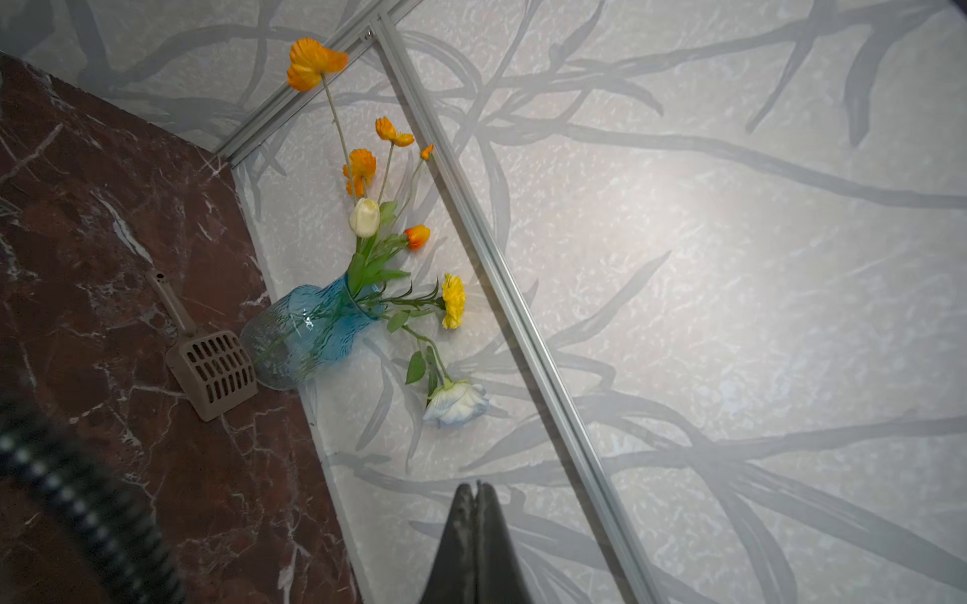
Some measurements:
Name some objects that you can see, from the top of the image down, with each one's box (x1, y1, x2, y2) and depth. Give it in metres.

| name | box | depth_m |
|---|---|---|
| yellow flower | [287, 38, 348, 92] | 0.356 |
| yellow flower | [375, 117, 415, 147] | 0.449 |
| orange flower | [343, 149, 376, 197] | 0.538 |
| white flower | [349, 197, 380, 238] | 0.404 |
| orange flower | [404, 225, 431, 250] | 0.530 |
| brown slotted litter scoop | [147, 271, 257, 422] | 0.437 |
| yellow flower | [443, 273, 466, 329] | 0.470 |
| blue glass vase | [240, 274, 380, 390] | 0.500 |
| white flower | [424, 380, 489, 426] | 0.436 |

